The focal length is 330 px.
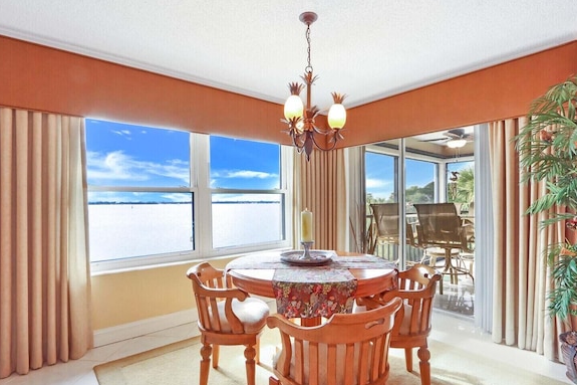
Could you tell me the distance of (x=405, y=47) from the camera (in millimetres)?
2560

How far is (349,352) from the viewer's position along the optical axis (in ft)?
4.34

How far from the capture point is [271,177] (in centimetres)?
406

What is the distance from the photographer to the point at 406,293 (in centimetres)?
188

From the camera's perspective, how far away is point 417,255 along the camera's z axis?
145 inches

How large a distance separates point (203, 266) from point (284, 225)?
6.25 feet

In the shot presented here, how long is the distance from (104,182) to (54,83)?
864 millimetres

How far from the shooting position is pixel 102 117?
2722mm

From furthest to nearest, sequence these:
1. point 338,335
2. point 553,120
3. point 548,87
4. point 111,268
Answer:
point 111,268, point 548,87, point 553,120, point 338,335

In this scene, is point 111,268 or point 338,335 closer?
point 338,335

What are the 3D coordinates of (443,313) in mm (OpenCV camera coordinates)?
(1610, 1252, 3411)

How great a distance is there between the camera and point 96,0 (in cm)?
196

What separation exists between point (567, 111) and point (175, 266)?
3.42 m

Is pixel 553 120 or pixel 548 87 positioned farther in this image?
pixel 548 87

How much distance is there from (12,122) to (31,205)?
607mm

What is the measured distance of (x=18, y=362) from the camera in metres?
2.34

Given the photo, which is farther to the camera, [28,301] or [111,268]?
[111,268]

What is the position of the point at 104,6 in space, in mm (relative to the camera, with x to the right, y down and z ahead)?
(-1138, -1152, 2023)

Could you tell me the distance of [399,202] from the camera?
12.4 feet

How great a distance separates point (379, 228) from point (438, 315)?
112cm

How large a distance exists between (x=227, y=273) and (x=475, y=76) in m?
2.72

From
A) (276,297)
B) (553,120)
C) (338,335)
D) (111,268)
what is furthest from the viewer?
(111,268)

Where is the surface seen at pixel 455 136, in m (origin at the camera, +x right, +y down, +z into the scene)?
(1.68, -0.57, 3.28)
